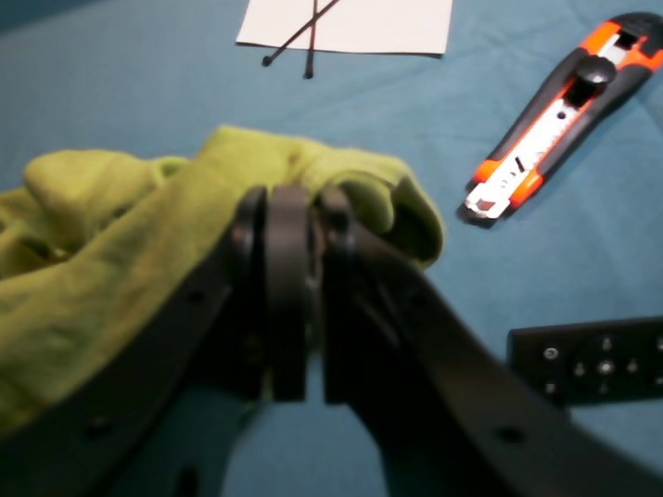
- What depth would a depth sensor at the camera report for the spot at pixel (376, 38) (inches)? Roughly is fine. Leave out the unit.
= 13
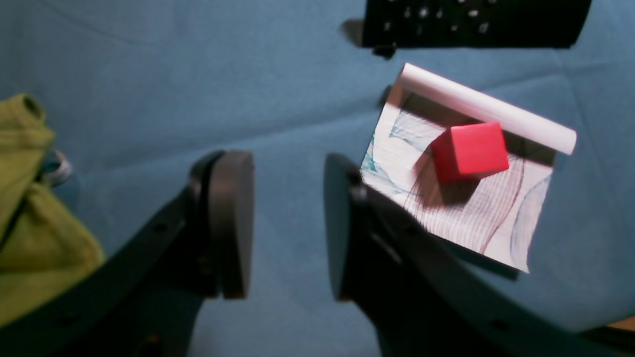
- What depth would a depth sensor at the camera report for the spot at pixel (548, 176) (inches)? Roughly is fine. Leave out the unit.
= 10
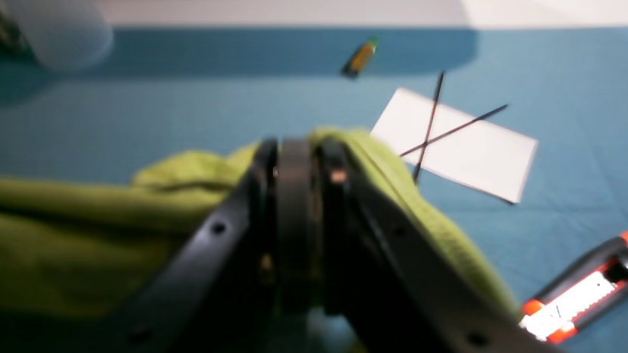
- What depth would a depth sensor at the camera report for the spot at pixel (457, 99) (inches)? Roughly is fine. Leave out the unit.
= 16
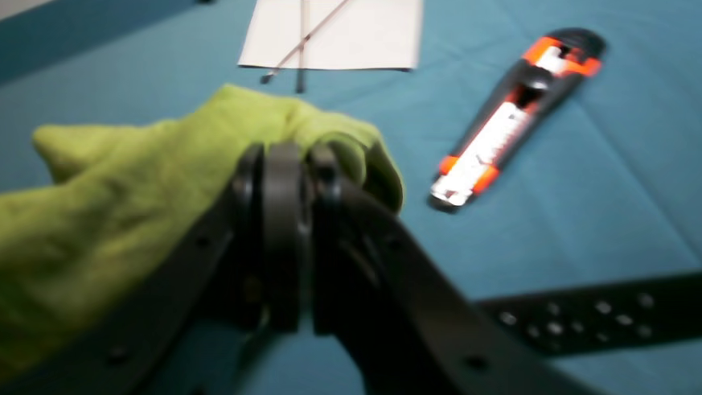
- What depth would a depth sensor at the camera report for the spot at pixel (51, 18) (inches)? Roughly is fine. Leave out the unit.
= 15
